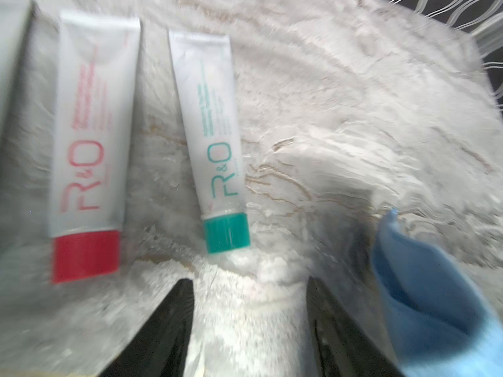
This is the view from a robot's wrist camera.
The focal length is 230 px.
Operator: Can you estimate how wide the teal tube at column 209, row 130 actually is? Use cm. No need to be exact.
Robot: ~4 centimetres
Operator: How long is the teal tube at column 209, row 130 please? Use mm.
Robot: ~163 millimetres
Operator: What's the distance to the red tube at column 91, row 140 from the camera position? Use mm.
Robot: ~123 millimetres
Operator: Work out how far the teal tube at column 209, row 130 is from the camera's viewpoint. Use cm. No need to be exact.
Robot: ~15 centimetres
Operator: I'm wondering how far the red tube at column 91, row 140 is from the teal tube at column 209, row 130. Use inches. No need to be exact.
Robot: ~3 inches
